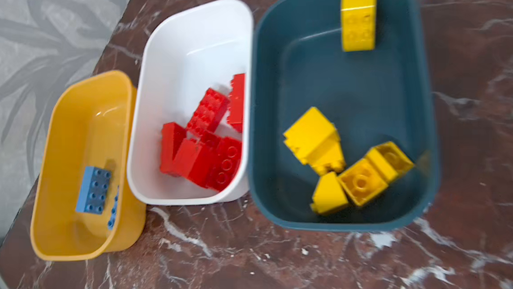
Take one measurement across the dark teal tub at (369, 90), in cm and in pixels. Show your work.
Real span ~ 16.7 cm
Opposite edges: (252, 101), (432, 101)
Span in pixels = 432 - 252 = 180 px
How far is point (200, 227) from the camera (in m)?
0.388
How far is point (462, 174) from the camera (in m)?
0.286
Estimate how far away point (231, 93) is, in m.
0.386
